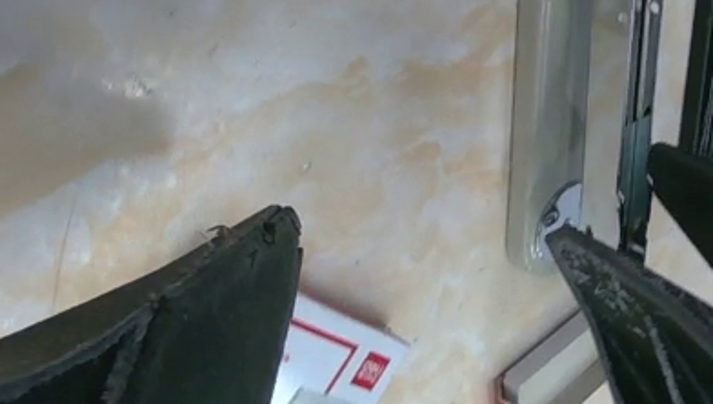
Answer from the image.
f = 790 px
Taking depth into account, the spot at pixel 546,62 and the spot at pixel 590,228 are 0.055m apart.
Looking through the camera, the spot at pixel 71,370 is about 0.083m away.
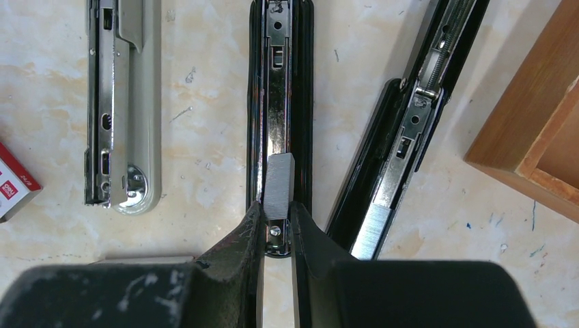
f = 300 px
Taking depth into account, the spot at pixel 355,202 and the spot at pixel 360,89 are 0.067m apart.
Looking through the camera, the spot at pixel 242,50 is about 0.180m away.
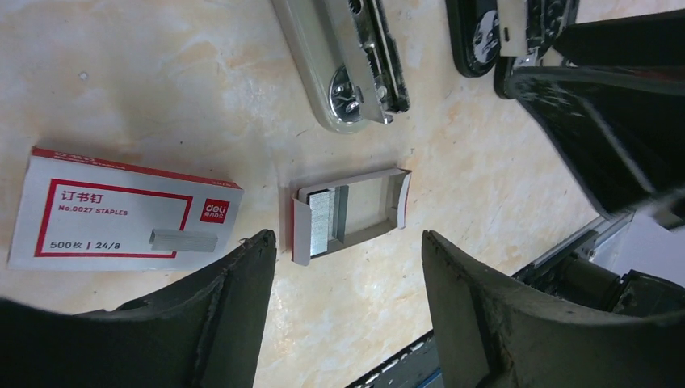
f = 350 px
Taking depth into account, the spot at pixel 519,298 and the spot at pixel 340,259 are 0.144m apart.
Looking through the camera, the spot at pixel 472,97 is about 0.233m away.
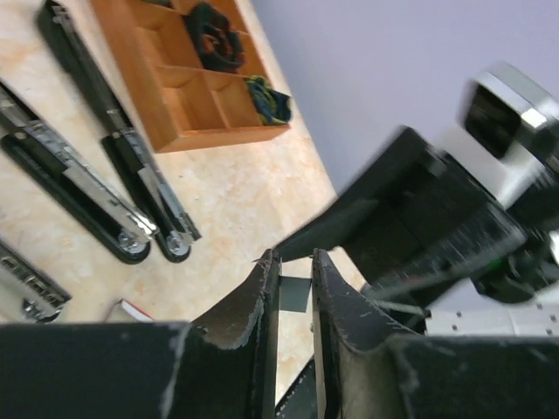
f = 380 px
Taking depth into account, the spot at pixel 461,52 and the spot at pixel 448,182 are 0.590m apart.
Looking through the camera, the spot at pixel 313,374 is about 0.533m away.
